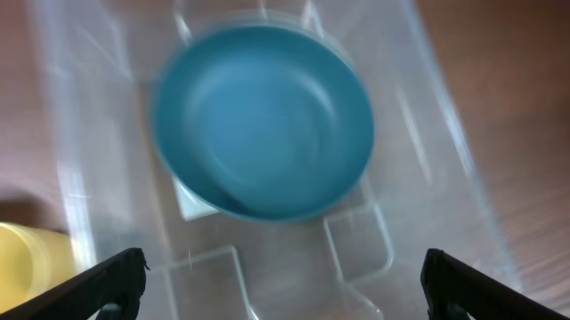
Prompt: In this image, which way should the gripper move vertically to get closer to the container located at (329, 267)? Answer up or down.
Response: Down.

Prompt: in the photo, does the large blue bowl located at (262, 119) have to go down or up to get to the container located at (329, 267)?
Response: Down.

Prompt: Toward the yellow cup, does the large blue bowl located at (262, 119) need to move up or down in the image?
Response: Down.

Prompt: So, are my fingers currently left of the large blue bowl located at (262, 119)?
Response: No.

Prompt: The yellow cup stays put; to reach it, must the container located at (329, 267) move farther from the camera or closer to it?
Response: Closer.

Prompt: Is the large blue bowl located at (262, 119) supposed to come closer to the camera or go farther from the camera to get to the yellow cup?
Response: Closer.

